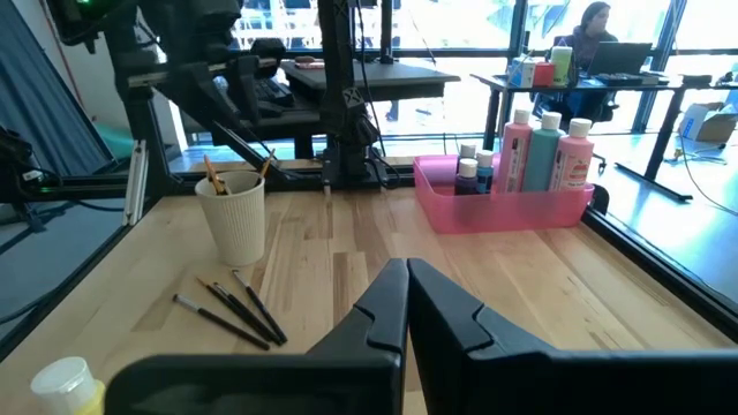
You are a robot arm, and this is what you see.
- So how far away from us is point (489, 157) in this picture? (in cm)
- 59.8 cm.
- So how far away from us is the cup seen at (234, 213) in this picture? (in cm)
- 45.0 cm.
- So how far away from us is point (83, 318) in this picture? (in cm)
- 40.4 cm.
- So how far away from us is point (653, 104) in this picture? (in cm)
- 351.5 cm.
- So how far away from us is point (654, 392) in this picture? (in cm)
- 3.6 cm.
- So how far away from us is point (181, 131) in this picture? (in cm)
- 331.7 cm.
